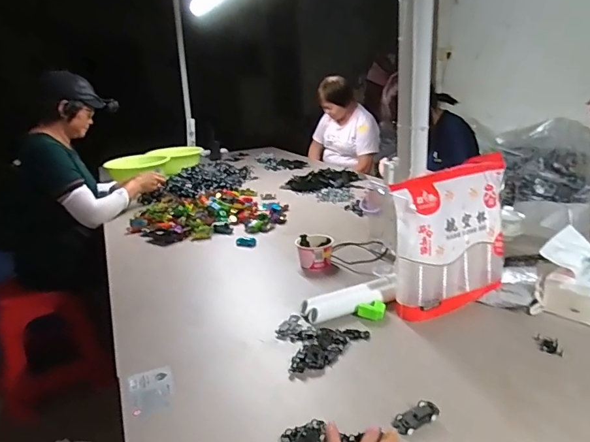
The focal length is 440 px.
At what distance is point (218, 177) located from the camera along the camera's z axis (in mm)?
1915

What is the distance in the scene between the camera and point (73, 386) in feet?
5.200

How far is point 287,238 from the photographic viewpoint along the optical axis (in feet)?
4.372

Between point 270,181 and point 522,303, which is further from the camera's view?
point 270,181

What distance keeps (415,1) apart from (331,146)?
5.720 ft

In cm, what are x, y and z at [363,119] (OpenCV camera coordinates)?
(37.0, -55.1, 237.1)

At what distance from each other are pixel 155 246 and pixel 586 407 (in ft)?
3.555

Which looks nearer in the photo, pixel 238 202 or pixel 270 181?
pixel 238 202

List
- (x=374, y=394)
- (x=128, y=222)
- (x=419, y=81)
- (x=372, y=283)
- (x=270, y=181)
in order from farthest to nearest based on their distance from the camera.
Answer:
(x=270, y=181), (x=128, y=222), (x=372, y=283), (x=419, y=81), (x=374, y=394)

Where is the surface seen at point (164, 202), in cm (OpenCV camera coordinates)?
(-48.2, -7.1, 163.4)

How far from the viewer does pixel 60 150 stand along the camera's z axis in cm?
151.4

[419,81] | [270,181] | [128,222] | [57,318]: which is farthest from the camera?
[270,181]

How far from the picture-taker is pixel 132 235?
1363 mm

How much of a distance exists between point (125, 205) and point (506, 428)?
4.541ft

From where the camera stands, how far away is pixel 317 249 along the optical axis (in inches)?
42.45

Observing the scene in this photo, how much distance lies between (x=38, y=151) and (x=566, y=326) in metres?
1.571

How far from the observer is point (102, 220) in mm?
1507

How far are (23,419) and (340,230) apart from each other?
123.7 centimetres

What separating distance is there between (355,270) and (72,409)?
116.5 cm

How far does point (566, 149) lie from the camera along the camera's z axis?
2.443m

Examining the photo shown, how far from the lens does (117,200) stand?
1576 mm

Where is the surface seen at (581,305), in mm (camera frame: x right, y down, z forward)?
(526, 155, 805)

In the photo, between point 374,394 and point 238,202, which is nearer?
point 374,394
